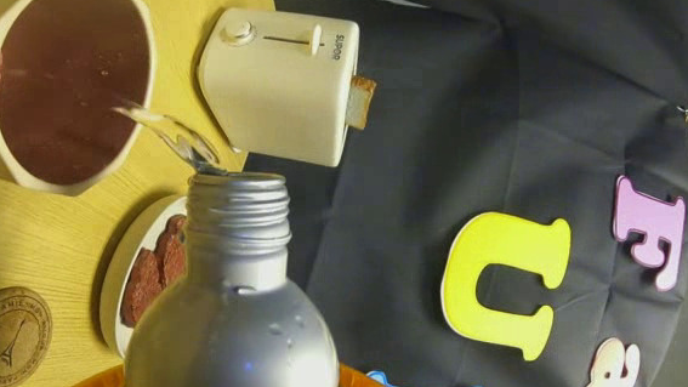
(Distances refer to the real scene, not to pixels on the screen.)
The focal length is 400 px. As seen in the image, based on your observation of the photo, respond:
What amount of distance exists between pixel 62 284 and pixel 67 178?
19.7 cm

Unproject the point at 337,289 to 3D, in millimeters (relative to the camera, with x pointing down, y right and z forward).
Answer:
(196, -6, 698)

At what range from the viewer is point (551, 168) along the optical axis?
0.828 metres

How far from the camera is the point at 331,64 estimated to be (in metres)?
0.379

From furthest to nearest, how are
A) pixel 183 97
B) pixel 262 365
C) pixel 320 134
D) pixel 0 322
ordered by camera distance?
pixel 320 134, pixel 183 97, pixel 0 322, pixel 262 365

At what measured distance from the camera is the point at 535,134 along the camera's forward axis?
846 mm

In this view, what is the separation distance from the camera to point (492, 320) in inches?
28.26

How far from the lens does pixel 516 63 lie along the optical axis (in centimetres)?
89.8

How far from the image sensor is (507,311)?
0.728 m

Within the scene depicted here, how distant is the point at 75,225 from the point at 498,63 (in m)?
0.959

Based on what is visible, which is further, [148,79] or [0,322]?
[0,322]

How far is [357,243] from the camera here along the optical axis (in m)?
0.725

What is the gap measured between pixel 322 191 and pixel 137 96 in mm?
605

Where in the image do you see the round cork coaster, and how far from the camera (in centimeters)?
(3,339), 17.1 centimeters

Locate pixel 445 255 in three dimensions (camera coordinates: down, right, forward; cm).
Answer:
(13.1, 20.0, 74.1)

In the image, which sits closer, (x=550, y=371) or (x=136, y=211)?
(x=136, y=211)

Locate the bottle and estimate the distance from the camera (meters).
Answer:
(231, 365), 0.082 meters

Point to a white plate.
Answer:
[117, 274]

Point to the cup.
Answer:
(34, 80)

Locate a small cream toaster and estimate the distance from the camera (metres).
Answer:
[283, 84], 0.380 metres

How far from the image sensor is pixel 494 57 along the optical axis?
894mm

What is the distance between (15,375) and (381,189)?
670 mm
